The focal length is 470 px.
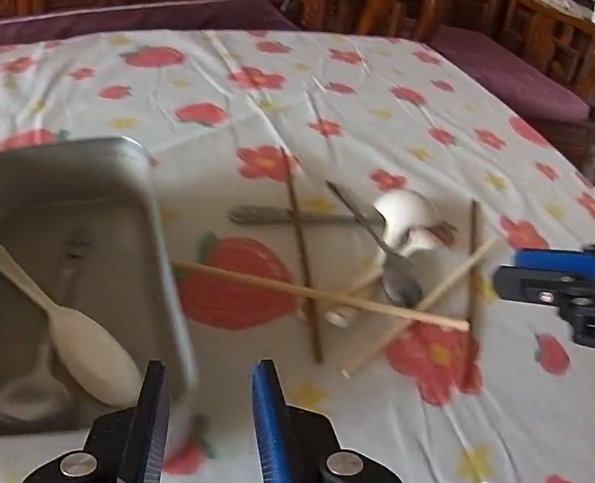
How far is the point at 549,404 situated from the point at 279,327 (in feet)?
0.627

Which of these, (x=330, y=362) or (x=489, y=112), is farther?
(x=489, y=112)

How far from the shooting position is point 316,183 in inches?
15.33

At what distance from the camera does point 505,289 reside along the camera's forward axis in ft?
0.796

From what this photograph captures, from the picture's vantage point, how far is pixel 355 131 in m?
0.472

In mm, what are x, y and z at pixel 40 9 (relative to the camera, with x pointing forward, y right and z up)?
(1001, -651, 635)

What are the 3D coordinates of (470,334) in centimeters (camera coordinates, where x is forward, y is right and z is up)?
(30.0, 11.9, -6.1)

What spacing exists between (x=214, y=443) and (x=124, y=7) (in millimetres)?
1139

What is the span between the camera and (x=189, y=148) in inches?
15.62

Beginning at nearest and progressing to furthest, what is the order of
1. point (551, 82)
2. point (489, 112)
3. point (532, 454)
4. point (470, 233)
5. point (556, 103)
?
point (532, 454) < point (470, 233) < point (489, 112) < point (556, 103) < point (551, 82)

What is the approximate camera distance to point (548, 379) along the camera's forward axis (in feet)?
0.930

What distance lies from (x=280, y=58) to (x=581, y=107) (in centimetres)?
95.2

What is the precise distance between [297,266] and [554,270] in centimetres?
16.7

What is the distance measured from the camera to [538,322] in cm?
32.1

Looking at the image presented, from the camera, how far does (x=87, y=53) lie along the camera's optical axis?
531 millimetres

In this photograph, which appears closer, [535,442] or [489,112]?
[535,442]

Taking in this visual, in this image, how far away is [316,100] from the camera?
0.513 m

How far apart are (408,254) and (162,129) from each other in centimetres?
24.5

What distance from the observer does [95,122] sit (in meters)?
0.409

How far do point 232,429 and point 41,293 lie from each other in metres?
0.134

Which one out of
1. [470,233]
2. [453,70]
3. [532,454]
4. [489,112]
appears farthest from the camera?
[453,70]

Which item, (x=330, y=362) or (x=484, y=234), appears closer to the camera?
(x=330, y=362)

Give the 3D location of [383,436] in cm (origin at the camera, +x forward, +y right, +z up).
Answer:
(23.4, 4.9, -10.3)
